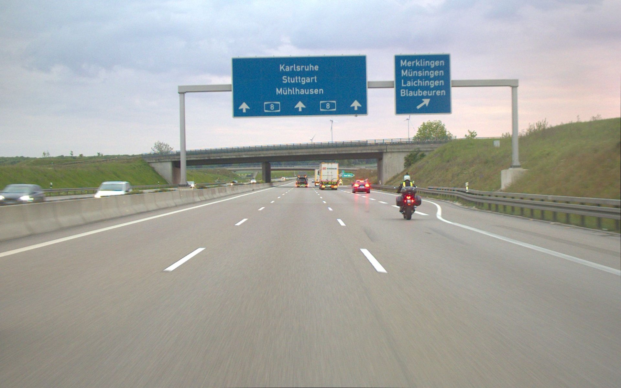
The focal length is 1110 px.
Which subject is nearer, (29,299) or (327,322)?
(327,322)

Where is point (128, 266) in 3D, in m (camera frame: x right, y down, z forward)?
(-3.05, 1.29, 18.84)

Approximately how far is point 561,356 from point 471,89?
65.8m

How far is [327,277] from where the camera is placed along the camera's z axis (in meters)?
16.9

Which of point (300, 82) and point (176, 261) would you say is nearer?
point (176, 261)

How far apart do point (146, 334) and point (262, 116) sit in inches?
2519

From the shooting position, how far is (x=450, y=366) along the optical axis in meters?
9.00

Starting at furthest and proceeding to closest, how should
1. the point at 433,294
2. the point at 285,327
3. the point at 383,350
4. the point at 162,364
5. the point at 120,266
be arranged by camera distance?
the point at 120,266 → the point at 433,294 → the point at 285,327 → the point at 383,350 → the point at 162,364

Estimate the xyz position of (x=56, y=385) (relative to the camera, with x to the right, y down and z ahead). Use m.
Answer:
(-1.84, 1.42, 8.09)

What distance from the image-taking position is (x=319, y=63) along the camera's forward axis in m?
74.5

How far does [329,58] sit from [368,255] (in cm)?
5390

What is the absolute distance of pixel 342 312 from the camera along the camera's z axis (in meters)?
12.6

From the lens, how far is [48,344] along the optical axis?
10099mm

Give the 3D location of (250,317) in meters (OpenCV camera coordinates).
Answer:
(-0.62, 1.38, 12.01)

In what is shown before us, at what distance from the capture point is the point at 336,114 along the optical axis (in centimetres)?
7439

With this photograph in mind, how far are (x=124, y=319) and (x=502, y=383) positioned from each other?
16.5 feet

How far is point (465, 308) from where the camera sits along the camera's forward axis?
42.9 feet

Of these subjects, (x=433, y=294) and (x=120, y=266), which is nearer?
(x=433, y=294)

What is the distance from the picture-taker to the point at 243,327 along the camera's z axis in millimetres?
11219

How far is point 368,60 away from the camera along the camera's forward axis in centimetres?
7448

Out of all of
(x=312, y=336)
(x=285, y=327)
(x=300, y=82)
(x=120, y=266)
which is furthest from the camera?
(x=300, y=82)

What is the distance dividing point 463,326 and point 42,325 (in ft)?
14.2

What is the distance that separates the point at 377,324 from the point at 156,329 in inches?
90.2
